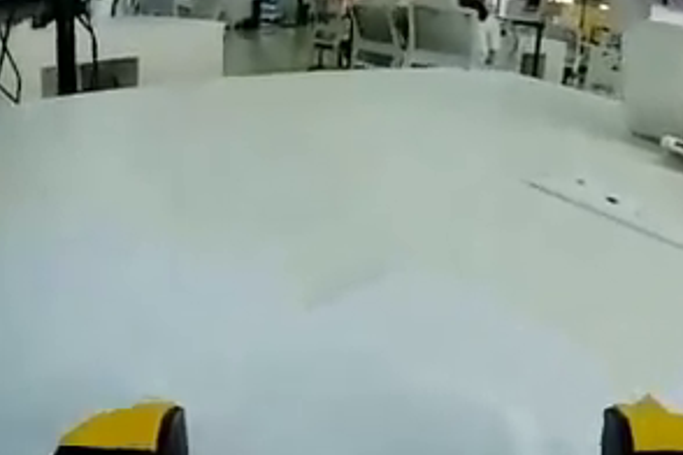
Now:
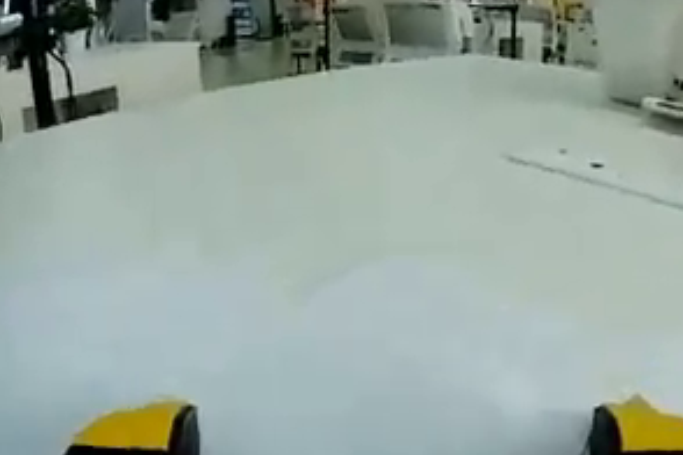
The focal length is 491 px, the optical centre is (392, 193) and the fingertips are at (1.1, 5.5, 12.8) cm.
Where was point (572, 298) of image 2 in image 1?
[577, 330]
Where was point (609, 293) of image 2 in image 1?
[613, 329]
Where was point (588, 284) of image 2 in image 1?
[594, 318]
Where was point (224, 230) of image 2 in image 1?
[244, 225]
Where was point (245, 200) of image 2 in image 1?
[266, 196]
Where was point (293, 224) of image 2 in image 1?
[313, 226]
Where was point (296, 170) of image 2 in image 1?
[317, 171]
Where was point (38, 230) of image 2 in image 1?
[56, 203]
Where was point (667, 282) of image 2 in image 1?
[669, 323]
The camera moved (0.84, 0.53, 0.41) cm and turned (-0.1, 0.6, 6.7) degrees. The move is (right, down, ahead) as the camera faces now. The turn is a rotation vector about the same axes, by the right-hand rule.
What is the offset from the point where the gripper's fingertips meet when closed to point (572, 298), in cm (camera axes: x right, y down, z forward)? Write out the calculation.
Same point in image 1: (577, 330)
Lens distortion: too large to triangulate
Estimated depth ≈ 17.7 cm
Right of the camera ≈ 6.9 cm
Down from the camera ≈ 4.1 cm
Offset = (right, down, depth) - fingertips = (6.9, 4.1, 17.7) - (1.1, 5.5, 12.8) = (5.8, -1.4, 4.9) cm
If I closed now, would that point be between the fingertips? no
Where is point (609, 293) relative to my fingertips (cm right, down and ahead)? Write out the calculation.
Same point in image 1: (613, 329)
Lens distortion: too large to triangulate
Estimated depth ≈ 17.8 cm
Right of the camera ≈ 8.6 cm
Down from the camera ≈ 4.0 cm
Offset = (right, down, depth) - fingertips = (8.6, 4.0, 17.8) - (1.1, 5.5, 12.8) = (7.5, -1.5, 5.0) cm
If I closed now, would that point be between the fingertips? no
